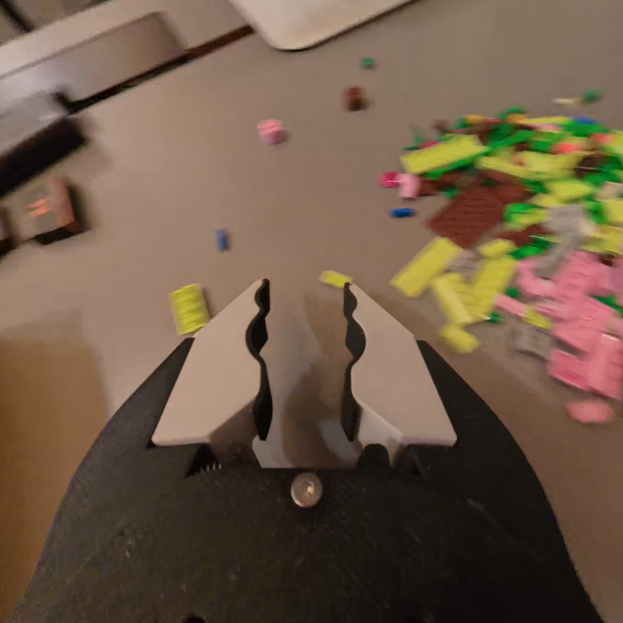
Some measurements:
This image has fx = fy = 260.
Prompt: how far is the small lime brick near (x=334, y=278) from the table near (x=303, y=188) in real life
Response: 84 millimeters

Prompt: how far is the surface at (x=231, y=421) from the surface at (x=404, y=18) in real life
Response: 390 millimeters

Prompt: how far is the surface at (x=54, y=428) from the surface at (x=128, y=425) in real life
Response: 156 millimeters

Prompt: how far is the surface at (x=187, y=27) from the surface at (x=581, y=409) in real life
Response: 481 millimeters

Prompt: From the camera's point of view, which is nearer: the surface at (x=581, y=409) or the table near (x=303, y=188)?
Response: the surface at (x=581, y=409)

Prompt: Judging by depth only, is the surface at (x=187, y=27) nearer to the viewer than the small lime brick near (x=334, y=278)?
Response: no

